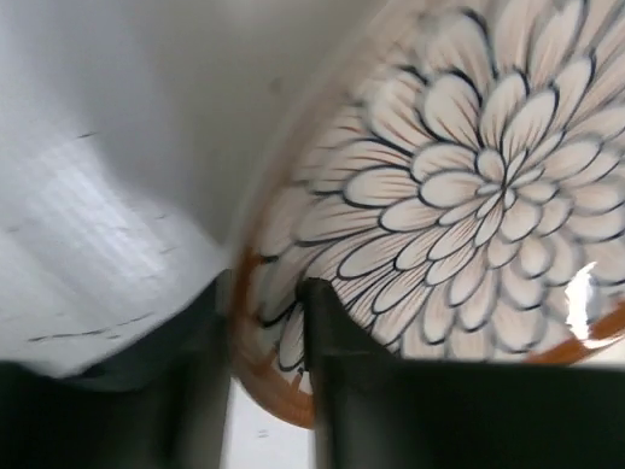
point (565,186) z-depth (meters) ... 0.160
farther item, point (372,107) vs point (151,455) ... point (372,107)
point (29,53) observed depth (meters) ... 0.097
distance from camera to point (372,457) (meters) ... 0.046
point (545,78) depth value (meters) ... 0.130
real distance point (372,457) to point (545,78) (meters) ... 0.120
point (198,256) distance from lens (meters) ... 0.150
